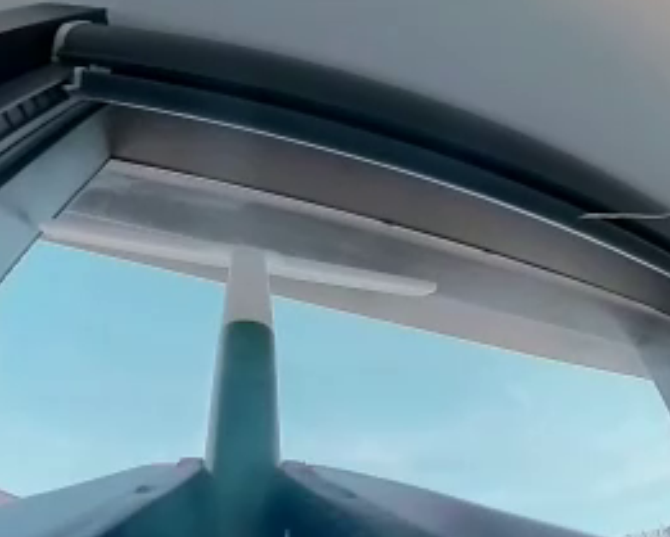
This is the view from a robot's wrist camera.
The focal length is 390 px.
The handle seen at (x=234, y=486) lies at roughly 9.7 centimetres from the camera.
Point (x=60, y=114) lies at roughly 19.1 centimetres from the camera.
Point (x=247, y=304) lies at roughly 13.9 centimetres from the camera.
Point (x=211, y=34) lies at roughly 31.3 centimetres from the camera.
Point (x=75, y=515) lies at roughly 6.0 centimetres from the camera.
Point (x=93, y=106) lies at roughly 22.7 centimetres from the camera.
